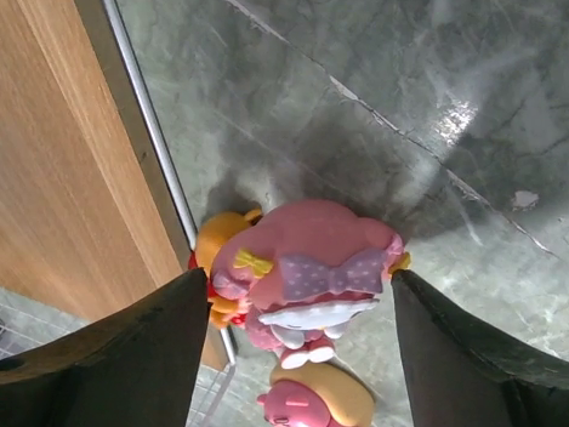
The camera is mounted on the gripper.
Range to pixel x=472, y=396? Answer: 71 mm
Estimate the distance between the camera and pixel x=175, y=194. Answer: 183 mm
how far pixel x=175, y=194 from pixel x=467, y=169 Answer: 107 mm
Of pixel x=424, y=263 and pixel x=467, y=169, which sits deeper in the scene? Answer: pixel x=424, y=263
